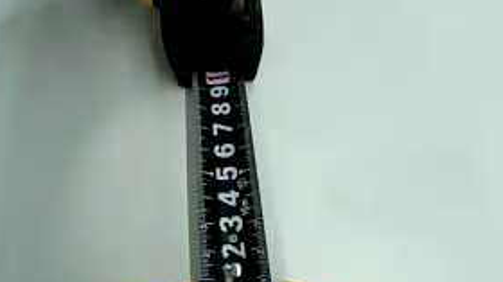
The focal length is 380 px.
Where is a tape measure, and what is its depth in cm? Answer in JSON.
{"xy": [229, 214], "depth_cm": 13.2}
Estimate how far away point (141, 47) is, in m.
0.199
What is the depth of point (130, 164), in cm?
15.8
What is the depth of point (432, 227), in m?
0.135
